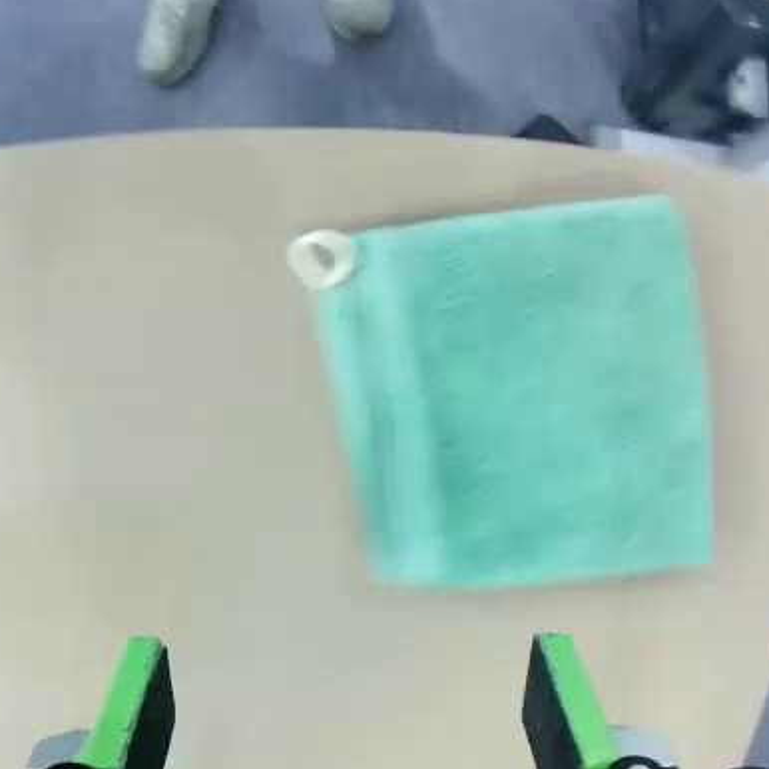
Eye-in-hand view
the white loop tag @ 321,257, width
Answer in millimetres. Just the number. 35
